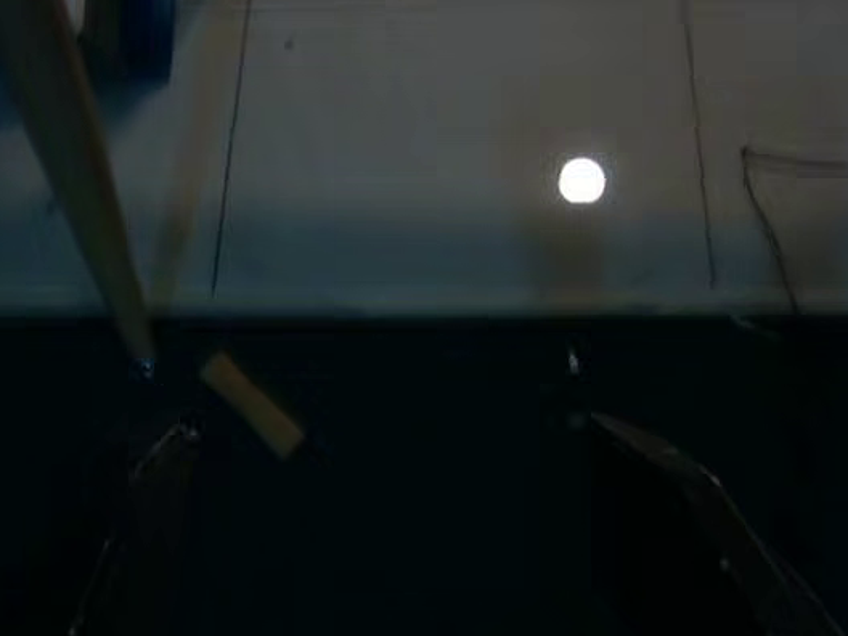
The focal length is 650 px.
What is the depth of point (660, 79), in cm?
84.2
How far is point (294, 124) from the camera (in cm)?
87.9
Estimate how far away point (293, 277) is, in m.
0.81
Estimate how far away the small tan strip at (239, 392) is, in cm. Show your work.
Physical size ≈ 15.3 cm
Opposite edges: (207, 361), (296, 449)
Apparent size = sqrt((296 - 207)^2 + (449 - 361)^2) = 125 px
Distance from the camera = focal length * physical size / apparent size = 650 * 15.3 / 125 = 79.6 cm
